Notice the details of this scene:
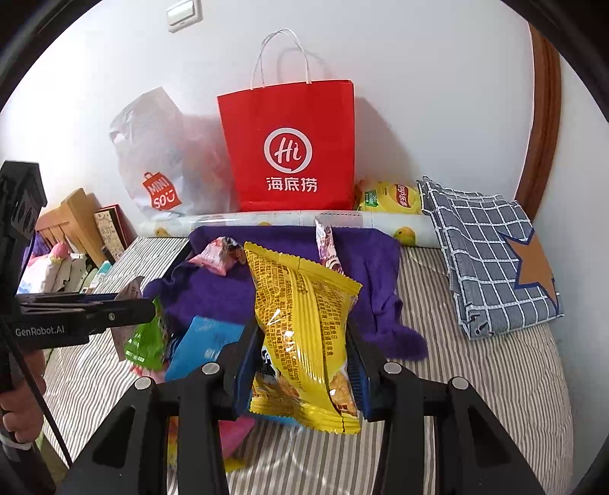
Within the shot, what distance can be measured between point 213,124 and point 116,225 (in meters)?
0.569

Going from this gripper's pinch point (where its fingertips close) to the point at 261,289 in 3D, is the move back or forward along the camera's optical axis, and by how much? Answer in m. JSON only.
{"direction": "back", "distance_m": 0.027}

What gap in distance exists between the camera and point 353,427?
0.234 ft

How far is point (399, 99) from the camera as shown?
1.132 feet

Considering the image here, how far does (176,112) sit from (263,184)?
24.2 cm

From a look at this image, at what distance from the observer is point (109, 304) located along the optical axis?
11.5 cm

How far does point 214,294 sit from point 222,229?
138 mm

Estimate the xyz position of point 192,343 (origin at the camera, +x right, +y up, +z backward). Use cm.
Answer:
(-11.1, -8.0, -21.2)

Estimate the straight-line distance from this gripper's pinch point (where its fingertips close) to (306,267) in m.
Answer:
0.041

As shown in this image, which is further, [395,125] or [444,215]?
[395,125]

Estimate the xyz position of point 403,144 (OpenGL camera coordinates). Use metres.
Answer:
(0.216, 0.252, -0.412)

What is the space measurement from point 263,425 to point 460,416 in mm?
211

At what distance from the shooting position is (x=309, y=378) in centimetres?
7.4

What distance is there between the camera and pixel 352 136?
321 millimetres

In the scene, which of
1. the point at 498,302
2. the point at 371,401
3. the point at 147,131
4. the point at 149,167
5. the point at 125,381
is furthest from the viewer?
the point at 149,167

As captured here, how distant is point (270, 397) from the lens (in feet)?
0.318

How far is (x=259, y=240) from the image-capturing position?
411 millimetres

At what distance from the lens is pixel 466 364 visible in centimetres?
21.9

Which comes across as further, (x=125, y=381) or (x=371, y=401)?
(x=125, y=381)

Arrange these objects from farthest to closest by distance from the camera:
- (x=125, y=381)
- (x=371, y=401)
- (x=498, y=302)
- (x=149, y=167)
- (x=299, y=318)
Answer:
(x=149, y=167)
(x=498, y=302)
(x=125, y=381)
(x=299, y=318)
(x=371, y=401)

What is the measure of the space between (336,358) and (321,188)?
362 mm

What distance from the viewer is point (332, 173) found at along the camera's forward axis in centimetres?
37.7

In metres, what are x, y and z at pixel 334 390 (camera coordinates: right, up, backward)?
(0.012, -0.044, -0.074)

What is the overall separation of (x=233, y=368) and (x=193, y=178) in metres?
0.428

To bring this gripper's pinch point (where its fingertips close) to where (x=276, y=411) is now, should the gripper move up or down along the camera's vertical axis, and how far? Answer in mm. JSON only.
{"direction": "down", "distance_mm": 33}

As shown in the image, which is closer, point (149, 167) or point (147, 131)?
point (147, 131)

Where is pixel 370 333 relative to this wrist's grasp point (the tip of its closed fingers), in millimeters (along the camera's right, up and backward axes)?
(74, -37, -106)
